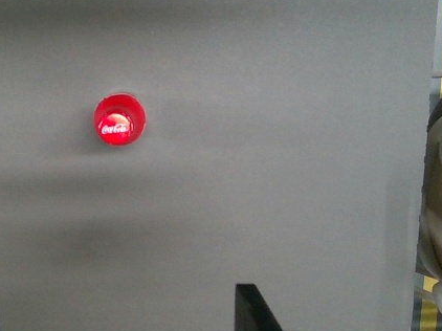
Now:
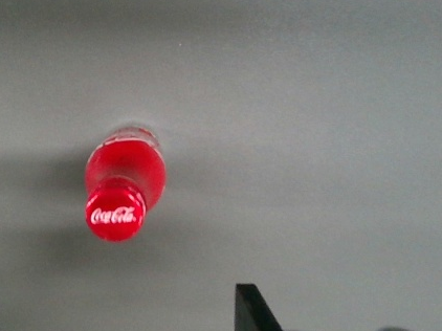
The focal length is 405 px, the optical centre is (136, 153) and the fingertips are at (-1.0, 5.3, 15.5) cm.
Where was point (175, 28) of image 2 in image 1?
[149, 21]
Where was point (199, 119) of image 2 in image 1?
[169, 86]
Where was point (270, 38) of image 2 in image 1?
[217, 25]
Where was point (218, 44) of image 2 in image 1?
[180, 31]
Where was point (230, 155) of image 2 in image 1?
[194, 111]
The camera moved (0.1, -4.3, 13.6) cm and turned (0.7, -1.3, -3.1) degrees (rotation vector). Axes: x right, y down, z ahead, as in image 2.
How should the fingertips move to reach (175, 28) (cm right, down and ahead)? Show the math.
Match in image 1: (149, 21)
Lens distortion: small, but there's too little parallax to triangulate reliably
Depth ≈ 34.2 cm
Right of the camera = (x - centre x) · depth / focal length = (175 - 136) · 34.2 / 405 = 3.3 cm
Down from the camera = (y - centre y) · depth / focal length = (28 - 153) · 34.2 / 405 = -10.6 cm
Offset = (right, down, depth) - fingertips = (3.3, -10.6, 34.2) - (-1.0, 5.3, 15.5) = (4.3, -15.9, 18.7) cm
Between the fingers? no
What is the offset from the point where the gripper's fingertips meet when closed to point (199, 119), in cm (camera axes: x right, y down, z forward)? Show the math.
Match in image 1: (169, 86)
Lens distortion: small
Without the rotation = (169, 86) rotated by (-0.7, 1.3, 3.1) degrees = (182, 93)
Shift in y = 93 - 119 = -26 px
Pixels from centre = 93 - 153 = -60 px
Depth = (focal length · move down - pixels from centre · move ahead) / shift = (405 · (-4.3) - (-60) · 13.6) / (-26) = (-1741.5 - (-816)) / (-26) = -925.5 / (-26) = 35.6 cm
Right of the camera = (x - centre x) · depth / focal length = (199 - 136) · 35.6 / 405 = 5.5 cm
Down from the camera = (y - centre y) · depth / focal length = (119 - 153) · 35.6 / 405 = -3.0 cm
Offset = (right, down, depth) - fingertips = (5.5, -3.0, 35.6) - (-1.0, 5.3, 15.5) = (6.5, -8.3, 20.1) cm
Between the fingers? no
